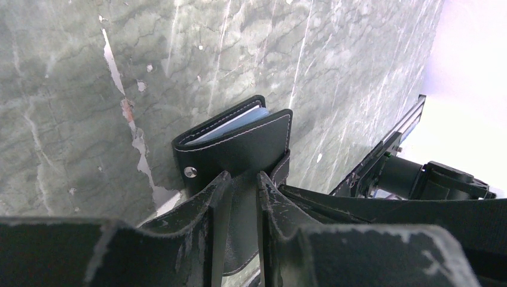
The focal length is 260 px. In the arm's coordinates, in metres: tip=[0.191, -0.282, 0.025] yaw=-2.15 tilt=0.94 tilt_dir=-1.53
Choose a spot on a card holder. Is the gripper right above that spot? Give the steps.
Card holder: pixel (249, 150)
Where the gripper would land: (235, 172)
Gap right in the picture ~ 0.010 m
Gap up in the picture ~ 0.012 m
Picture right, in the arm's axes = (cos(yaw), sin(yaw)) = (cos(-2.15), sin(-2.15)) = (-0.547, -0.837)
Picture up, in the arm's axes = (-sin(yaw), cos(yaw)) = (0.837, -0.547)
Move = gap right * picture right + gap up * picture up = 0.010 * (-0.547, -0.837) + 0.012 * (0.837, -0.547) = (0.005, -0.015) m
New position = tip + move = (0.191, -0.282) + (0.005, -0.015) = (0.196, -0.297) m
Distance to move = sqrt(0.005**2 + (-0.015)**2) = 0.016 m
Lined up (within 0.02 m)? 0.016 < 0.02, so yes
